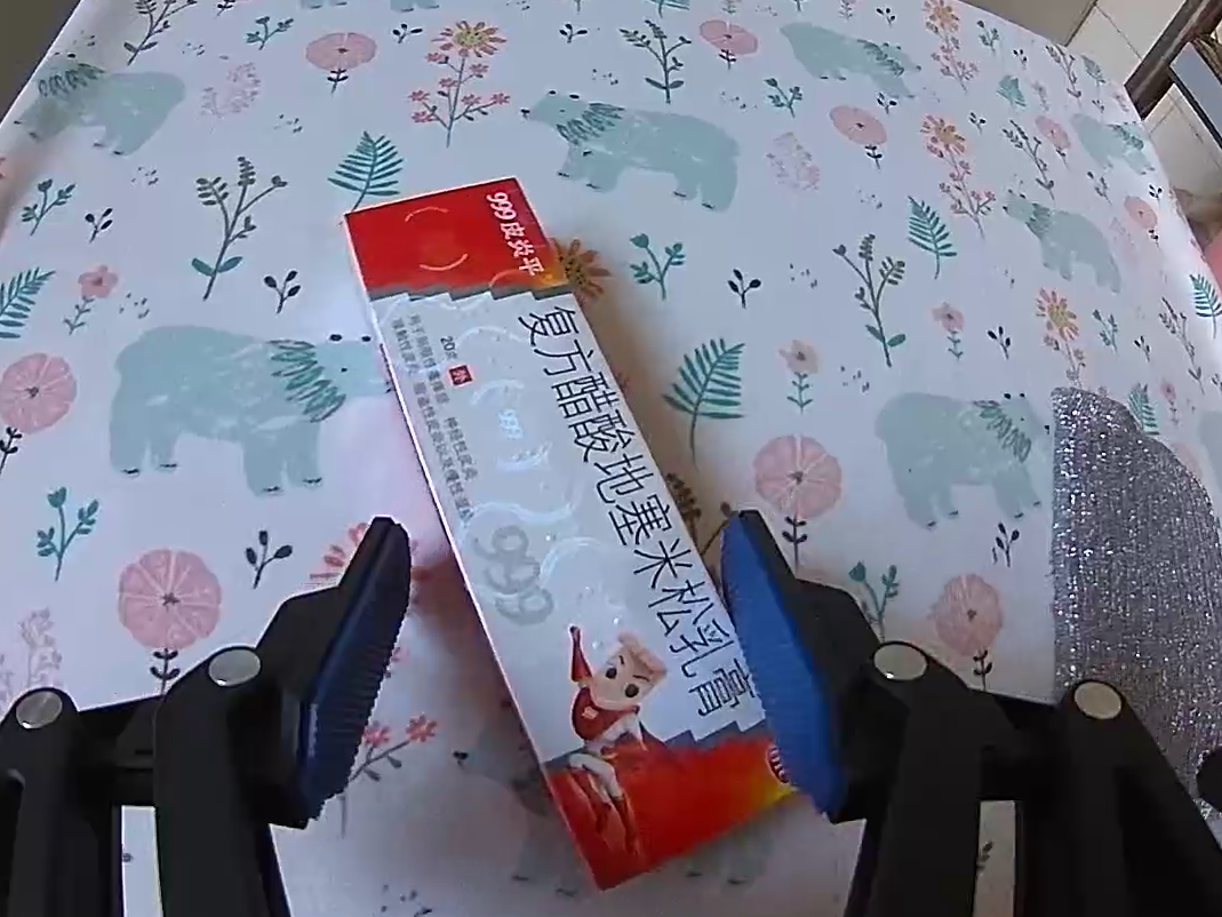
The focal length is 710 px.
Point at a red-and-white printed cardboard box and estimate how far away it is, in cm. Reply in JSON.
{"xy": [608, 627], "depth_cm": 10.7}
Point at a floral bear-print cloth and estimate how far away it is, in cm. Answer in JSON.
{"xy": [844, 214], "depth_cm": 20.3}
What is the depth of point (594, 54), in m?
0.22
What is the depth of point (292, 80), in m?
0.19
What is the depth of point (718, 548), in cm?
14.3
